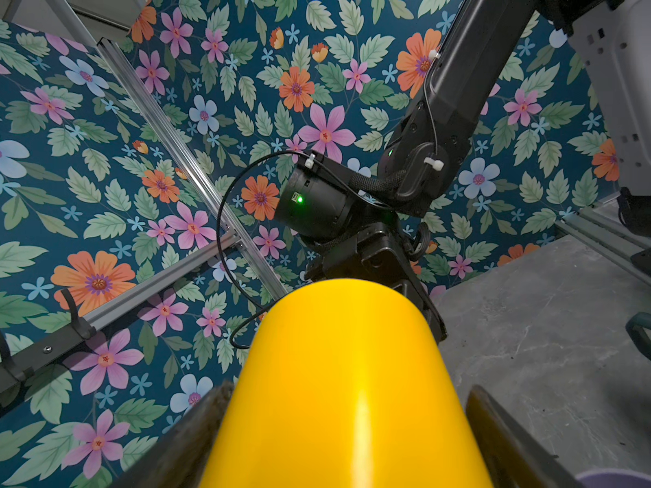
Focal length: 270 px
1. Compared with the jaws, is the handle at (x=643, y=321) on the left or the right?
Right, as far as I can tell.
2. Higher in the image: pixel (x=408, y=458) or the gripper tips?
The gripper tips are higher in the image.
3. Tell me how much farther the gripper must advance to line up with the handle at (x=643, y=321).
The handle at (x=643, y=321) is 0.132 meters ahead.
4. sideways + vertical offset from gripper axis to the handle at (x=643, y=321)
Go 0.274 meters to the right and 0.082 meters down.
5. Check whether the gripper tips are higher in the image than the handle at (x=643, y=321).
No.
